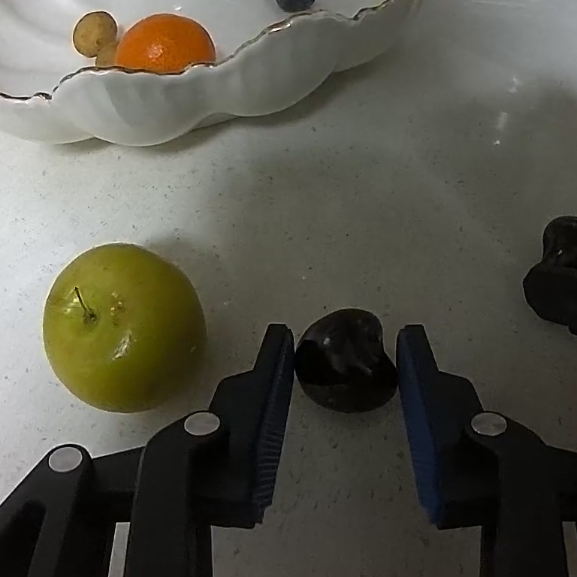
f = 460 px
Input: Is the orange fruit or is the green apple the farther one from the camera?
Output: The orange fruit.
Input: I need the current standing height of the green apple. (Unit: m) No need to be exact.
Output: 0.04 m.
